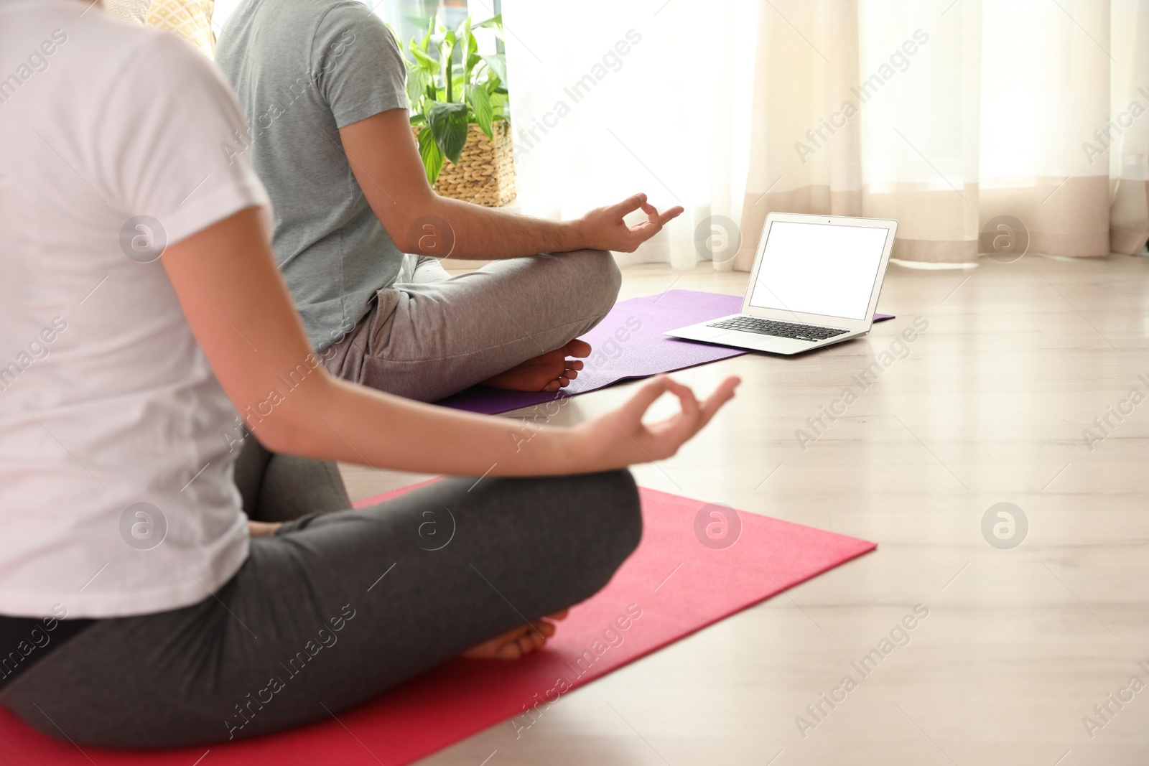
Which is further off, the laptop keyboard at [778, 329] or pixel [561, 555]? The laptop keyboard at [778, 329].
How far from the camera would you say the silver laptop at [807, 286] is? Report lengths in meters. About 3.27 m.
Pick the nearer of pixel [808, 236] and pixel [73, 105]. Pixel [73, 105].
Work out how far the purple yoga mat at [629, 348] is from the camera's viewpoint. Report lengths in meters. About 3.19 m.
